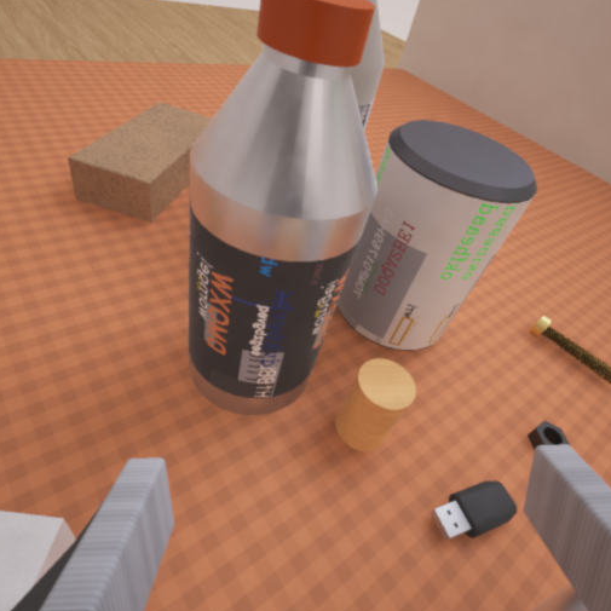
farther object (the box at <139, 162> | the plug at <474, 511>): box
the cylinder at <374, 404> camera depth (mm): 169
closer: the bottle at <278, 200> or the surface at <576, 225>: bottle at <278, 200>
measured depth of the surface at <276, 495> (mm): 172
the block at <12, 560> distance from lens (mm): 114
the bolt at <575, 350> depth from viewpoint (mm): 264
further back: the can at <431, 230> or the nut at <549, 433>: nut
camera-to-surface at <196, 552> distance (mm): 152
